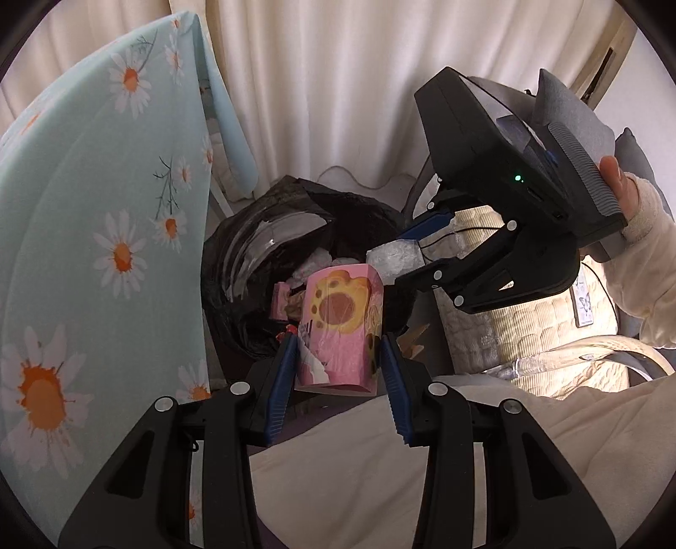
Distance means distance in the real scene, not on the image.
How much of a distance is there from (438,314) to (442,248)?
212 millimetres

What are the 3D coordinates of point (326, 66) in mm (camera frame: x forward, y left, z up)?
(527, 28, 553)

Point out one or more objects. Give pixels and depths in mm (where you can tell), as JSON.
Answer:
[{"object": "cream quilted cushion", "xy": [485, 330], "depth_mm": 469}, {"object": "daisy-print blue cloth", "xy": [97, 210]}, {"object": "bin", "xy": [237, 262], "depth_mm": 339}]

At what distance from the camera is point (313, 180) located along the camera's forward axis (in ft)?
3.064

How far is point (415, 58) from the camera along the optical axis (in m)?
0.499

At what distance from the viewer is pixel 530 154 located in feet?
0.228

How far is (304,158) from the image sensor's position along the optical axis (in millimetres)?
793

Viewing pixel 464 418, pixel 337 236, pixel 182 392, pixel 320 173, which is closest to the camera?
pixel 464 418

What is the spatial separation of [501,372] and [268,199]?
51.9cm

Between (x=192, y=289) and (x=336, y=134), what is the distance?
73.7 cm

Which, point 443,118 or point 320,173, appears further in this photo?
point 320,173

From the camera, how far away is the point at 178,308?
0.624ft

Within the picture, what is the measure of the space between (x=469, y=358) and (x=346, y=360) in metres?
0.541

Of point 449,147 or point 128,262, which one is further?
point 128,262

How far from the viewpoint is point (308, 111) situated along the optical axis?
0.657 meters

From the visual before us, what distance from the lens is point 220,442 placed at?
5.1 cm

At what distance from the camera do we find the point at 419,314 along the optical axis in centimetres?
68.8

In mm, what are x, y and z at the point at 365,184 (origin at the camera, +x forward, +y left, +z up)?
(968, -111, 350)
